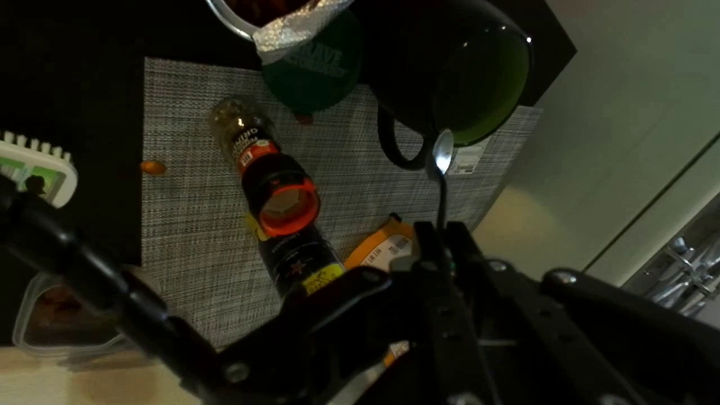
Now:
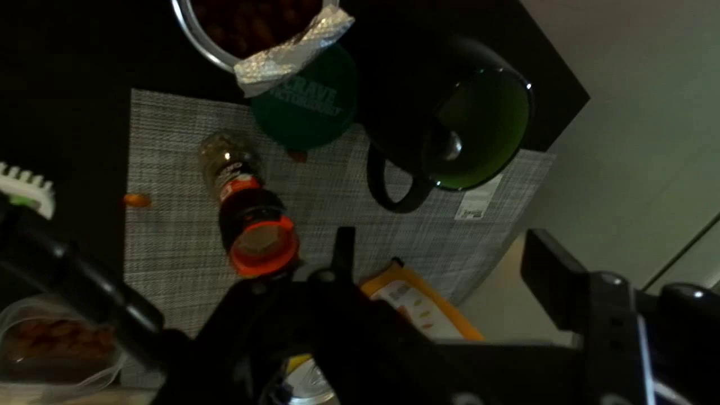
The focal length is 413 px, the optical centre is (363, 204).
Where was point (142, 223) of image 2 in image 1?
[157, 189]
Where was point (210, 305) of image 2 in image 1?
[222, 265]
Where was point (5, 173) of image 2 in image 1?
[28, 146]
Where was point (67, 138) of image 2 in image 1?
[82, 108]
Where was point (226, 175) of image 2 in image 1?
[244, 141]
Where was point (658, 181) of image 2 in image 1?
[637, 132]
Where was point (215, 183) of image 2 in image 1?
[233, 149]
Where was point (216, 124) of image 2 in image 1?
[226, 90]
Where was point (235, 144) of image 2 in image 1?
[247, 110]
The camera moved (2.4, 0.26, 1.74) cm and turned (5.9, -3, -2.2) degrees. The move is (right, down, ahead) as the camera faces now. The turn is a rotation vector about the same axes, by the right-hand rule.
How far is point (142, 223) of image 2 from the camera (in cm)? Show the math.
Same point in image 1: (157, 189)
Lens distortion: small
Without the rotation = (157, 189) rotated by (-5.9, 3, 2.2) degrees = (183, 224)
Shift in x = 183 - 142 = 41 px
Pixels from centre = 183 - 363 = -180 px
Depth = (focal length × move right - pixels from centre × move ahead) / shift = (413 × 2.4 - (-180) × 1.74) / 41 = (991.2 - (-313.2)) / 41 = 1304.4 / 41 = 31.8 cm
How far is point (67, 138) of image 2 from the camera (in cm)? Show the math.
Same point in image 1: (82, 108)
Lens distortion: small
Without the rotation = (82, 108) rotated by (-5.9, 3, 2.2) degrees = (120, 145)
Shift in x = 120 - 67 = 53 px
Pixels from centre = 120 - 363 = -243 px
Depth = (focal length × move right - pixels from centre × move ahead) / shift = (413 × 2.4 - (-243) × 1.74) / 53 = (991.2 - (-422.82)) / 53 = 1414.02 / 53 = 26.7 cm
